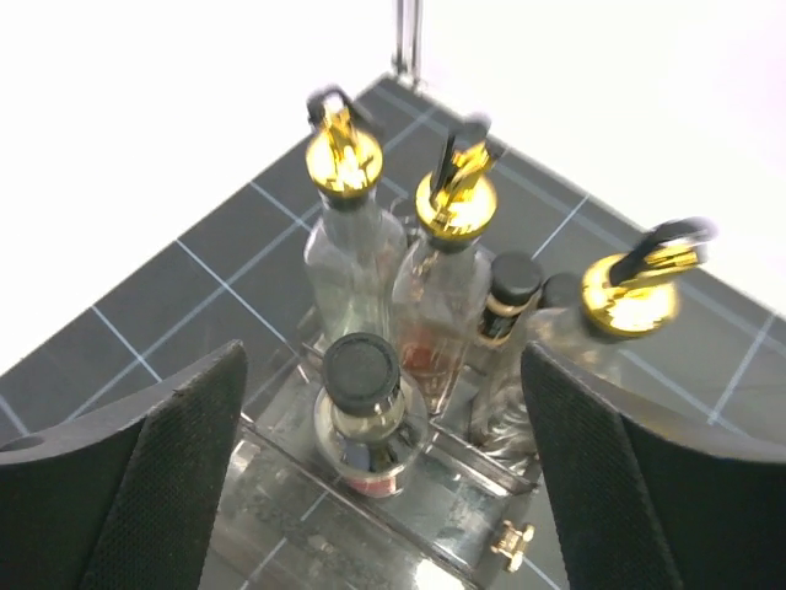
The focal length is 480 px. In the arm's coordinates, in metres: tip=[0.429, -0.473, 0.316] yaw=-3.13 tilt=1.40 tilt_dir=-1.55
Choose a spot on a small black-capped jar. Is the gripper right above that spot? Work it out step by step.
Small black-capped jar: at (370, 411)
Going straight down, the gripper lands at: (386, 406)
Offset right in the picture: about -0.007 m
Offset up in the picture: about -0.002 m
Picture right, in the arm's axes = (cos(yaw), sin(yaw)) = (cos(-3.13), sin(-3.13)) = (-1.000, -0.012)
Picture up, in the arm's axes = (-sin(yaw), cos(yaw)) = (0.012, -1.000)
Move = offset right * picture right + offset up * picture up = -0.007 * (-1.000, -0.012) + (-0.002) * (0.012, -1.000) = (0.007, 0.002) m
Target = tip + move = (0.429, -0.473) + (0.007, 0.002) = (0.436, -0.471) m
Distance to move = sqrt(0.007^2 + 0.002^2) = 0.007 m
Lined up (within 0.02 m)? 0.007 < 0.02, so yes
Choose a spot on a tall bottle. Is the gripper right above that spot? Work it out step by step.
Tall bottle: at (440, 288)
Going straight down, the gripper lands at: (386, 406)
Offset right in the picture: about 0.028 m
Offset up in the picture: about 0.074 m
Picture right, in the arm's axes = (cos(yaw), sin(yaw)) = (cos(-3.13), sin(-3.13)) = (-1.000, -0.012)
Picture up, in the arm's axes = (-sin(yaw), cos(yaw)) = (0.012, -1.000)
Move = offset right * picture right + offset up * picture up = 0.028 * (-1.000, -0.012) + 0.074 * (0.012, -1.000) = (-0.027, -0.074) m
Target = tip + move = (0.429, -0.473) + (-0.027, -0.074) = (0.402, -0.547) m
Distance to move = sqrt((-0.027)^2 + (-0.074)^2) = 0.079 m
Lined up (within 0.02 m)? 0.079 >= 0.02, so no
